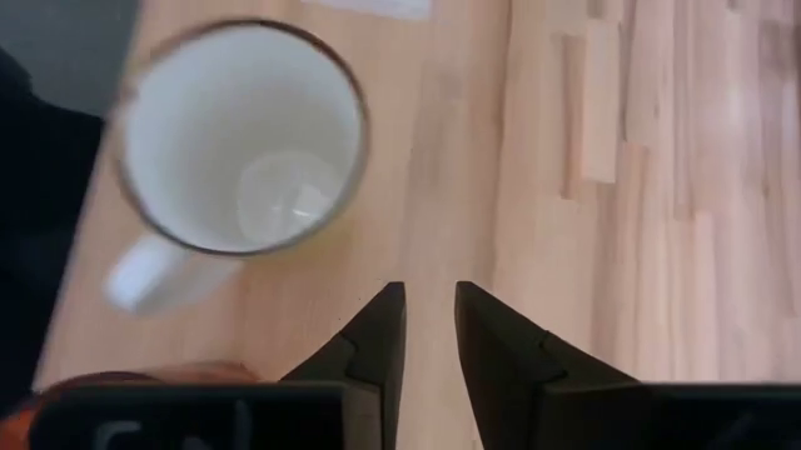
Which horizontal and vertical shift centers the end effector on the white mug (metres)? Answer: Translate 0.073 m left and 0.051 m up.
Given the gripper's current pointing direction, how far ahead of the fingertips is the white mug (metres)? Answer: Approx. 0.097 m.
